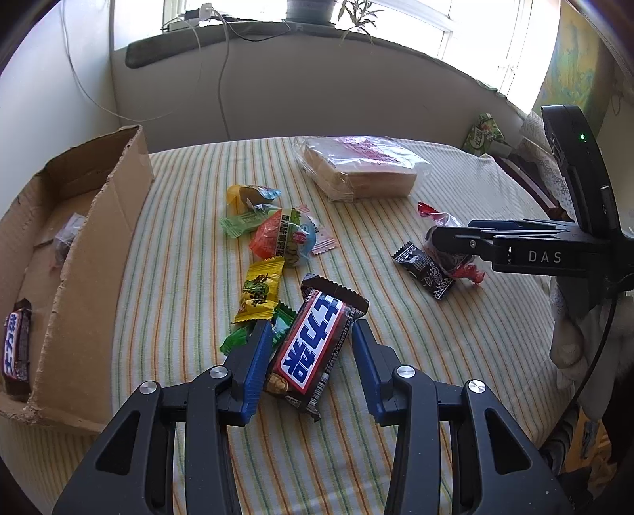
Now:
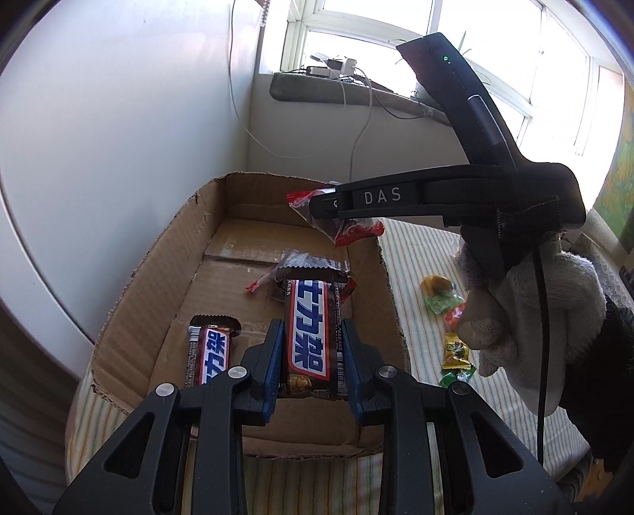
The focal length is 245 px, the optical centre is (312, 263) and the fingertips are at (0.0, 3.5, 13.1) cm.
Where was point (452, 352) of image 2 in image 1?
[247, 293]
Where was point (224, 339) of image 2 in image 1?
[16, 318]
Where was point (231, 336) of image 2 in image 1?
[23, 315]
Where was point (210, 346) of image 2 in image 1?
[10, 327]
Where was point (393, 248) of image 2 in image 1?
[205, 172]
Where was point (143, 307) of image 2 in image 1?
out of view
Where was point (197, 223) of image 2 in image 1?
[23, 220]
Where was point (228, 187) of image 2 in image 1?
[50, 175]
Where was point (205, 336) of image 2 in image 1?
[9, 319]
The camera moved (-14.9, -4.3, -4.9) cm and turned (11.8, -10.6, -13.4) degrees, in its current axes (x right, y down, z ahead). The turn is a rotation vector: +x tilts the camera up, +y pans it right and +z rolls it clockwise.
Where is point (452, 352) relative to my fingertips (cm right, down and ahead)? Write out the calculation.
Match in image 1: (247, 293)
Lens distortion: too large to triangulate
Estimated depth ≈ 18.8 cm
Right of the camera ≈ 12.9 cm
Down from the camera ≈ 8.2 cm
Offset = (right, down, depth) − fingertips = (12.9, 8.2, 18.8) − (0.0, 3.5, 13.1) = (12.9, 4.7, 5.7) cm
Would the fingertips close on that exact spot? no
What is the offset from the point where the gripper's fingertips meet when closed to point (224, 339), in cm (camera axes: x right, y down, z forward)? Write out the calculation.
Match in image 1: (16, 318)
Lens distortion: too large to triangulate
Estimated depth ≈ 15.1 cm
Right of the camera ≈ -5.9 cm
Down from the camera ≈ 5.1 cm
Offset = (right, down, depth) − fingertips = (-5.9, 5.1, 15.1) − (0.0, 3.5, 13.1) = (-5.9, 1.6, 2.0) cm
Would the fingertips close on that exact spot? no
